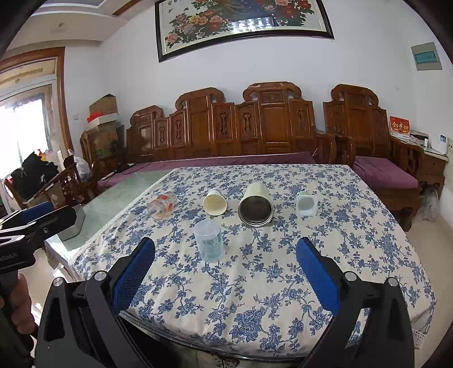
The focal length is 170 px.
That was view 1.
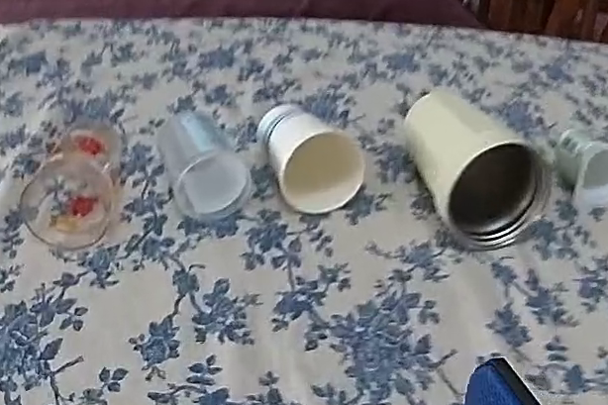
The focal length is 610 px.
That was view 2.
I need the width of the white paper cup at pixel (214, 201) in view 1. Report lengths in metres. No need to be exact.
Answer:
About 0.07 m.
